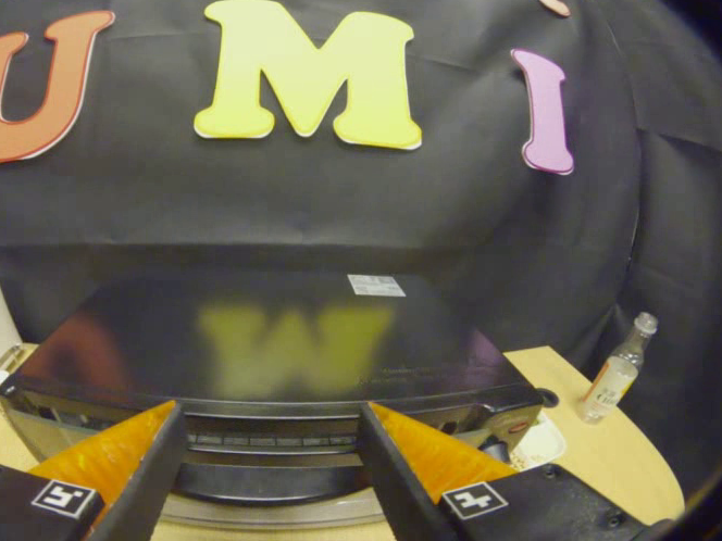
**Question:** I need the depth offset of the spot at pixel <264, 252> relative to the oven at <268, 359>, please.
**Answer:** That's about 11.9 in.

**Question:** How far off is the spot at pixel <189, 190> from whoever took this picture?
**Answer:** Somewhere near 17.4 in.

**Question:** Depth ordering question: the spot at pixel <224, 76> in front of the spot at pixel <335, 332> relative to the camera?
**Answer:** Nope.

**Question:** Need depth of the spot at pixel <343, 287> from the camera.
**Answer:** 12.9 in, roughly.

